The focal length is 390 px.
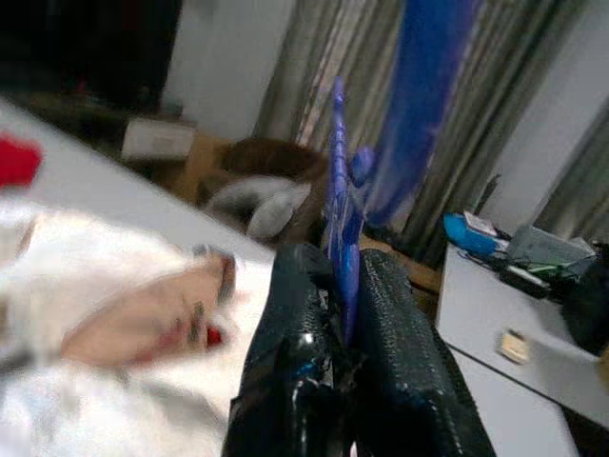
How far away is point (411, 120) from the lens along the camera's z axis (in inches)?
2.43

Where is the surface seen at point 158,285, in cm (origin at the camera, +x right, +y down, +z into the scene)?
(-14.3, 5.9, 37.8)

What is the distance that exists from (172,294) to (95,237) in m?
0.130

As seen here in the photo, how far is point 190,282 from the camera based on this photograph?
0.401 meters

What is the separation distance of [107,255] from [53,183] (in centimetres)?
53.7

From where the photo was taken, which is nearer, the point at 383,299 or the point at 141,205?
the point at 383,299

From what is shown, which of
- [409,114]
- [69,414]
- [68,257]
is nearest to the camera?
[409,114]

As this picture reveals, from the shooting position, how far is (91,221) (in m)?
0.459

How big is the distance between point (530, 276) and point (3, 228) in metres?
1.245

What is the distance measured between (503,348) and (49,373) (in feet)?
2.445

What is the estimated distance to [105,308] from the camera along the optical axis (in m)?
0.321

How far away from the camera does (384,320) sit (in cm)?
6.5

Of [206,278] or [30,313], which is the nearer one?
[30,313]

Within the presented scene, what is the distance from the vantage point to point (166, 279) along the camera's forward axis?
1.282 feet

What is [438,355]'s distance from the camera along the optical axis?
6.1 cm

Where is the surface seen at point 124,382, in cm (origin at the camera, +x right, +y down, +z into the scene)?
(-13.5, 11.8, 28.8)

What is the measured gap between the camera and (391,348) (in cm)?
6.0
